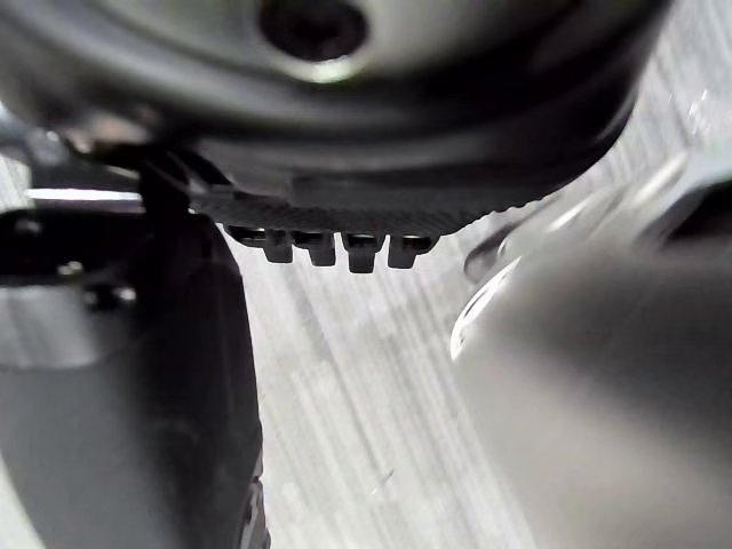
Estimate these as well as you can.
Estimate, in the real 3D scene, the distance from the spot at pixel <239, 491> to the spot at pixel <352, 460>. 63.8 centimetres.
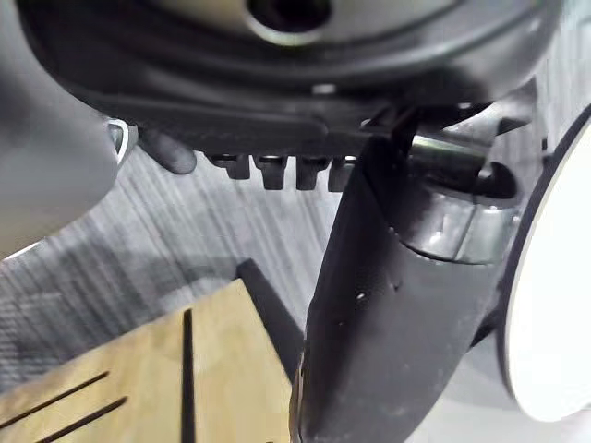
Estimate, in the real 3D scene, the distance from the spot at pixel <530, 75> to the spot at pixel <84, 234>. 70.9 centimetres.
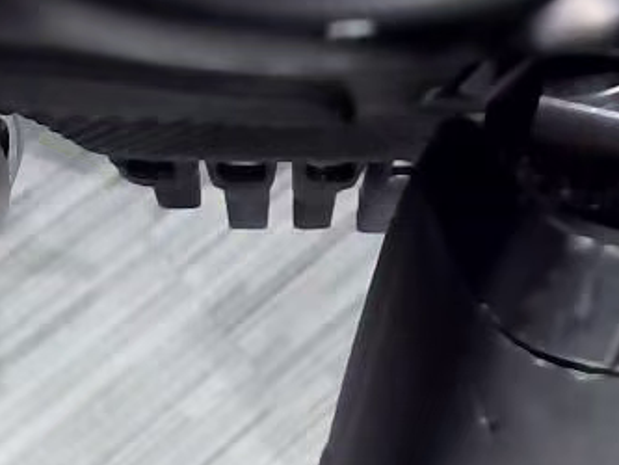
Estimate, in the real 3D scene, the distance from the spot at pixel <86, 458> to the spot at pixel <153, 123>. 71.7 centimetres.
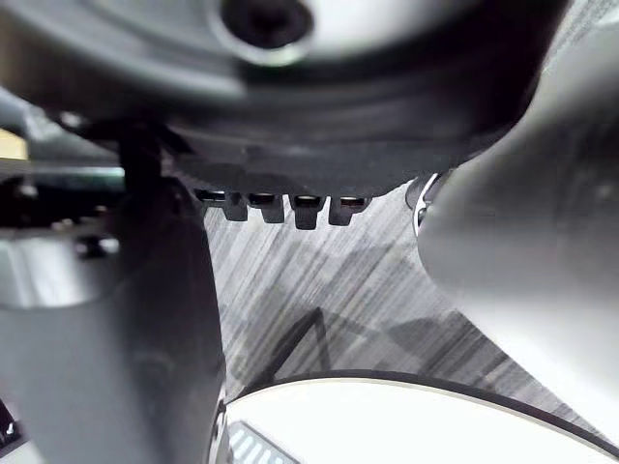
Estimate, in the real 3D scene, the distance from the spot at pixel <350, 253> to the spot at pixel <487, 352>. 37.9 centimetres.
